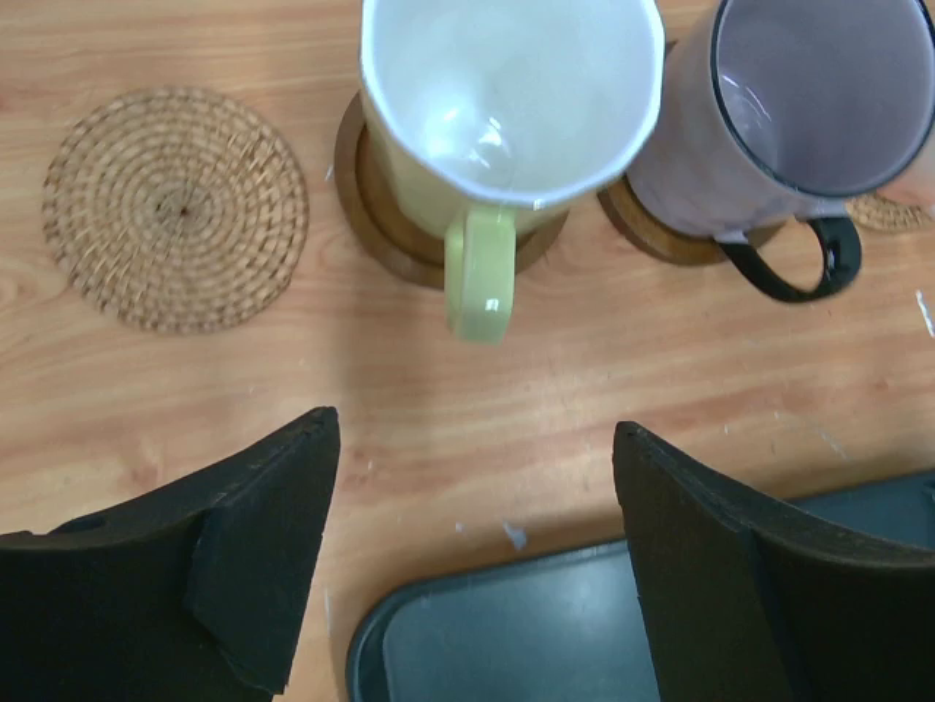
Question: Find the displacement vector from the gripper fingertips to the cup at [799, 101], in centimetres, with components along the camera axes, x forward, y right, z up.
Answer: (10.1, 14.4, 13.1)

